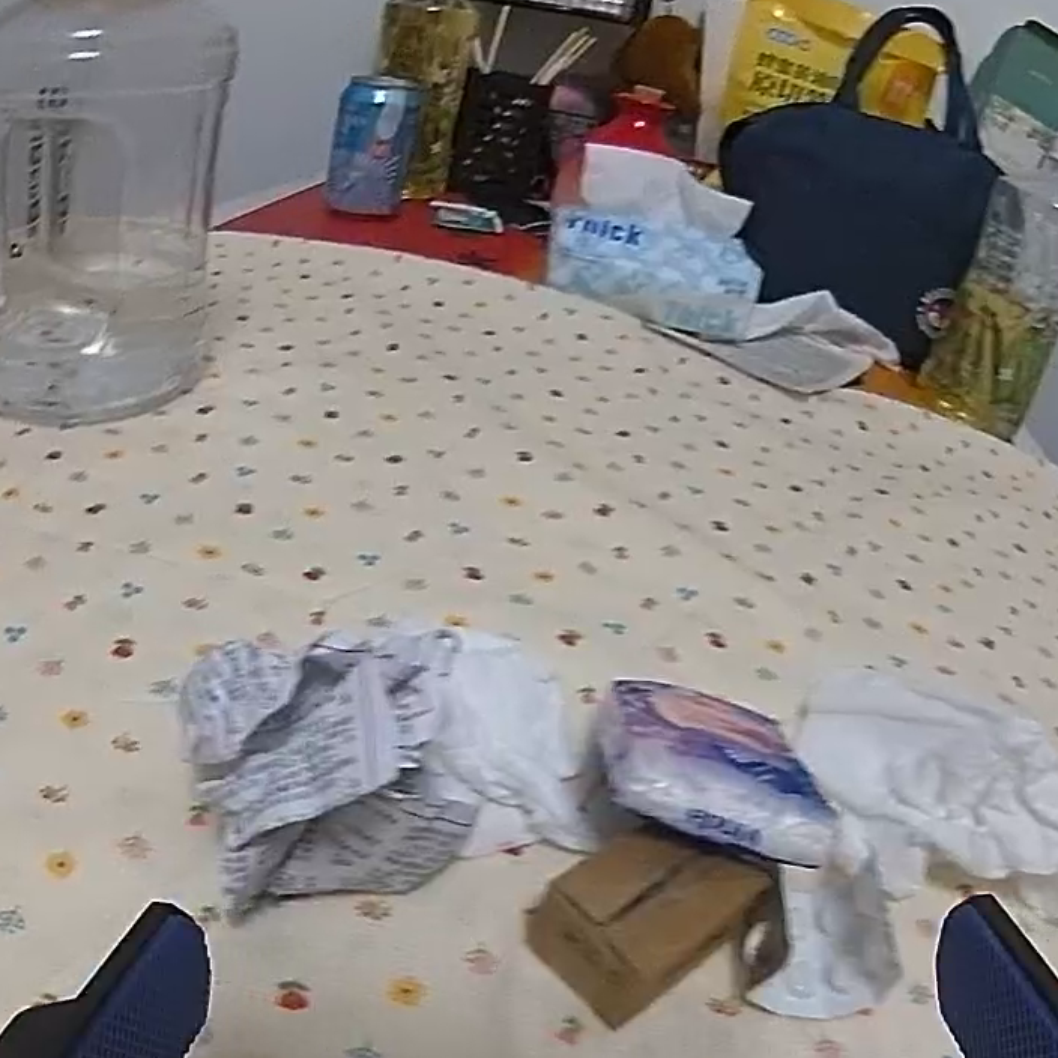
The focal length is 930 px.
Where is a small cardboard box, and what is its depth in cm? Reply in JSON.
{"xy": [646, 906], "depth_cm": 20.0}
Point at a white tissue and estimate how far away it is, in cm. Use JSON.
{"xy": [956, 777], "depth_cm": 25.3}
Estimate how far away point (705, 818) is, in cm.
20.3
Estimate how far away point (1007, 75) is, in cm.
73.2
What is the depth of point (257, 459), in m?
0.353
